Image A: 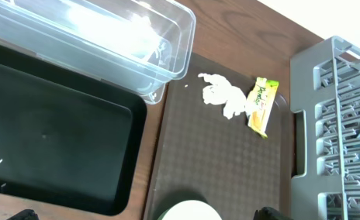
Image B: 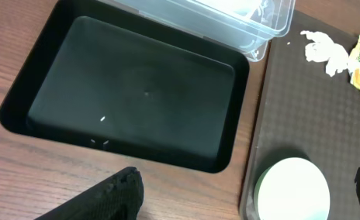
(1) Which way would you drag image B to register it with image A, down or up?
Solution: Down
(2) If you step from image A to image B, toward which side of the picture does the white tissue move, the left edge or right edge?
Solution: Right edge
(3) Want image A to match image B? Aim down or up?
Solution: Down
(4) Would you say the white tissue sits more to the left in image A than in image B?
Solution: Yes
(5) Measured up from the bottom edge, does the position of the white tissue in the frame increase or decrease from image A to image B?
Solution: Increase
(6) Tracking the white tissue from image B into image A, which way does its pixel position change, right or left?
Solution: Left
